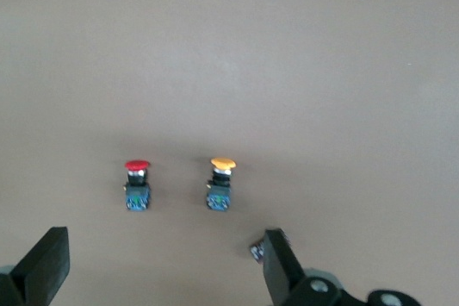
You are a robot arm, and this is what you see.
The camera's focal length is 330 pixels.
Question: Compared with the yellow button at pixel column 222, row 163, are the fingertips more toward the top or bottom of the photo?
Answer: The fingertips are nearer the bottom of the photo than the yellow button at pixel column 222, row 163.

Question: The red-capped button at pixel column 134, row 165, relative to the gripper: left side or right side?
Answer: Going by the photo, left.

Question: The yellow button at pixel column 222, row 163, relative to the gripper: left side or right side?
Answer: Going by the photo, right.

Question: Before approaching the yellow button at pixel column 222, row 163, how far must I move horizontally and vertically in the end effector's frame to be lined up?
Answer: In the gripper frame, pointing the fingers straight at the yellow button at pixel column 222, row 163 calls for a shift of 0.063 m to the right and 0.055 m down.

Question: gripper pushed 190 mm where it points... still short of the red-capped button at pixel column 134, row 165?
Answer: Yes

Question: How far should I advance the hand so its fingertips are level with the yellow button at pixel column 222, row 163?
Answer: 0.359 m from the fingertips.

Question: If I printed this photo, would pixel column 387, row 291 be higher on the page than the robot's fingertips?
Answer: No.

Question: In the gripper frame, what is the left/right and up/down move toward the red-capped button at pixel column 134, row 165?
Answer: Shift 0.077 m to the left and 0.061 m down.

